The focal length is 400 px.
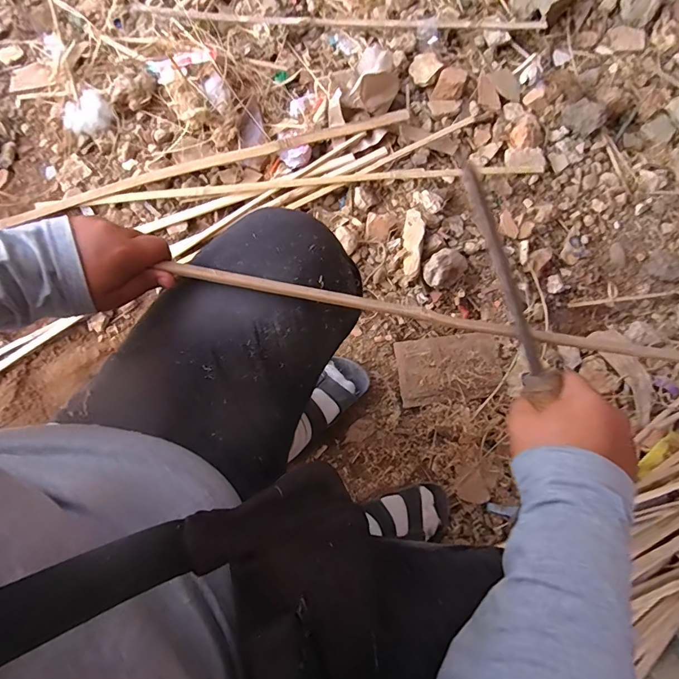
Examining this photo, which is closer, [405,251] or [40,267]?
[40,267]

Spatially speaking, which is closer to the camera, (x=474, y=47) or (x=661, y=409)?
(x=661, y=409)

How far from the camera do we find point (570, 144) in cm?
86.3

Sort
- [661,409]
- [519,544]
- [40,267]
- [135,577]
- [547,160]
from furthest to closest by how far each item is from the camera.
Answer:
[547,160] → [661,409] → [40,267] → [519,544] → [135,577]

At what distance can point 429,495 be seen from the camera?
0.711 metres

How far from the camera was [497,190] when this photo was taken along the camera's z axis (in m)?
0.856

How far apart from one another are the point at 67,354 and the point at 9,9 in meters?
0.831

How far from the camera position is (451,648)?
11.62 inches

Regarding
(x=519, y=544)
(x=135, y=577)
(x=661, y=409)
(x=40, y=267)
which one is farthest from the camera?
(x=661, y=409)

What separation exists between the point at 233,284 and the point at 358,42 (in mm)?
803

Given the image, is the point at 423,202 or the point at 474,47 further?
the point at 474,47

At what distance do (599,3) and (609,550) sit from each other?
1.278m

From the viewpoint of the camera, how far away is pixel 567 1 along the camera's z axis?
0.929 metres

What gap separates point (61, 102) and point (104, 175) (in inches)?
7.68

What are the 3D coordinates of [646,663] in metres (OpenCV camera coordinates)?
(0.461, 0.487, 0.607)

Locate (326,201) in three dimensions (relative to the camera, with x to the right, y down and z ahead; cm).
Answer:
(-2.7, -28.0, 82.1)

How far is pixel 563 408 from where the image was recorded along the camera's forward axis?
33.3 cm

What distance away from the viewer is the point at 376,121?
0.824 metres

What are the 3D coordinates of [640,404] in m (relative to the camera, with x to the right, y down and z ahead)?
(0.543, 0.117, 0.730)

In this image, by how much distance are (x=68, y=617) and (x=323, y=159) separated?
0.820 meters

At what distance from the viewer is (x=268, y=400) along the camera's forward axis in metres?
0.409

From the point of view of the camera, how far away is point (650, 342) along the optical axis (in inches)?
30.97

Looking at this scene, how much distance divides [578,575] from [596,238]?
80.4 centimetres
